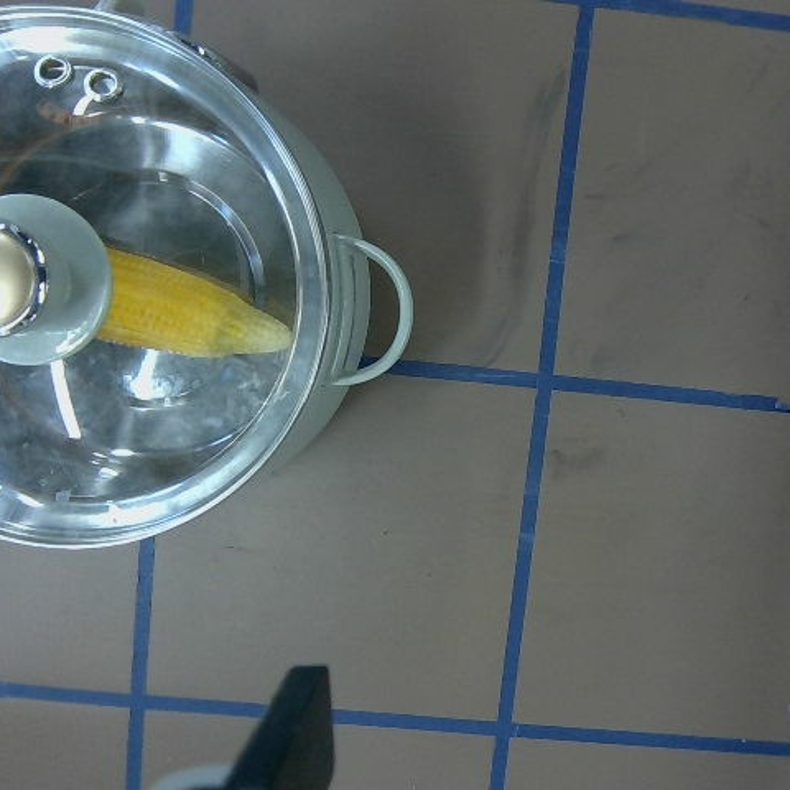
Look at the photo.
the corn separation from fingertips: 0.302 meters
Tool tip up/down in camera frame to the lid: Up
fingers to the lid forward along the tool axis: 0.254 meters
